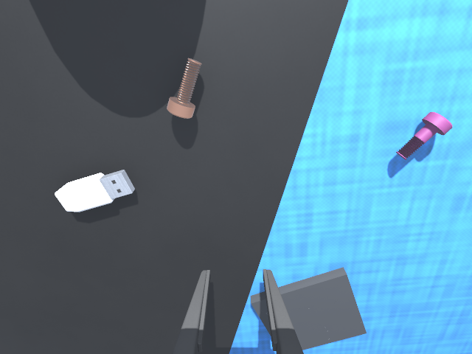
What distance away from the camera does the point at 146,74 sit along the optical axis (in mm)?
113

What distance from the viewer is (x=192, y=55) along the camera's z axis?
0.110 metres

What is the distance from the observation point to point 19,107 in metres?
0.119

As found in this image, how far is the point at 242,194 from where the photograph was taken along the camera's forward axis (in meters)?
0.141

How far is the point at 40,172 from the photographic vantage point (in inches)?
5.25

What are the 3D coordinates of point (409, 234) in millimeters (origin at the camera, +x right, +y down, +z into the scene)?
(103, 34, 156)

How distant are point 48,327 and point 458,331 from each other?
302 millimetres

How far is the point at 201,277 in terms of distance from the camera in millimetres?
141

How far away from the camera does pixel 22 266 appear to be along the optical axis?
16.2 centimetres

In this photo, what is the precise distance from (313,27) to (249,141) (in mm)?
54

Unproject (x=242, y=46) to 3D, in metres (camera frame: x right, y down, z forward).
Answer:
(0.003, -0.054, 0.109)

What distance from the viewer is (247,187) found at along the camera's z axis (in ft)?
0.457

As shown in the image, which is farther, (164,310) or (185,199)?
(164,310)

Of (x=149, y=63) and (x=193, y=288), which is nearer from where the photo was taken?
(x=149, y=63)

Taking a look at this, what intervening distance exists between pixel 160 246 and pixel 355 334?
15.3cm

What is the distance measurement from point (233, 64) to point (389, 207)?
0.374 ft

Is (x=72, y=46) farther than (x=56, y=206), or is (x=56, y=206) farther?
(x=56, y=206)
